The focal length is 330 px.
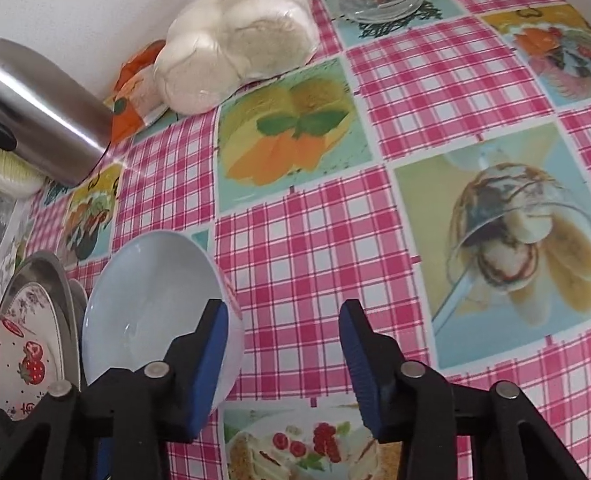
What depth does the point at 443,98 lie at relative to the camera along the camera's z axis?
0.182m

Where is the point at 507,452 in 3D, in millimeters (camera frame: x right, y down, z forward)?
(45, 45, 47)

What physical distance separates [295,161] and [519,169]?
142 mm

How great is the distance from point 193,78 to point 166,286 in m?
0.170

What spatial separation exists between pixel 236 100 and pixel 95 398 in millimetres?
259

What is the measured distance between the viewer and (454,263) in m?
0.151

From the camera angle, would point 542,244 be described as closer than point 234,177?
Yes

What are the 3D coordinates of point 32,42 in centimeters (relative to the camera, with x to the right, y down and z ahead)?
(-41.0, -30.6, 31.5)

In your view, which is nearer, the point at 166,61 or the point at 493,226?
the point at 493,226

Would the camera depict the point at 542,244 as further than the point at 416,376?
Yes

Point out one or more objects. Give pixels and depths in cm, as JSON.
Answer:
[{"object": "blue bowl", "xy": [153, 300], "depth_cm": 18.9}, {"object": "steel flask", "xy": [30, 107], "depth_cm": 25.6}]

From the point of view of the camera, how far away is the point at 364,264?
172 mm

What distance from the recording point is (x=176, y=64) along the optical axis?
0.731 feet

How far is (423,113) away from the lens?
18.5 cm

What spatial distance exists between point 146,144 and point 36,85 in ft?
0.541

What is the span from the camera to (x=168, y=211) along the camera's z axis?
25.3 cm

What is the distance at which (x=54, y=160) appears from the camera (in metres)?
0.320

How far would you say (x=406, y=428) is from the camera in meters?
0.065
